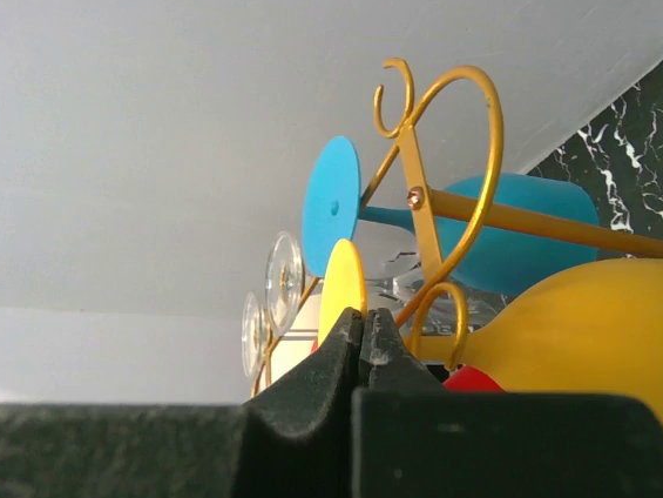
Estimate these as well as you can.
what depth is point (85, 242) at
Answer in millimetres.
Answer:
785 millimetres
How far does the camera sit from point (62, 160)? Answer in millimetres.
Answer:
617 millimetres
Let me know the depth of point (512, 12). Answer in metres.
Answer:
0.428 metres
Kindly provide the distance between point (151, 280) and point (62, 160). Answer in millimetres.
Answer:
332 millimetres
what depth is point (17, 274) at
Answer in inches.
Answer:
33.8 inches
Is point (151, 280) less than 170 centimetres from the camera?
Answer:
yes
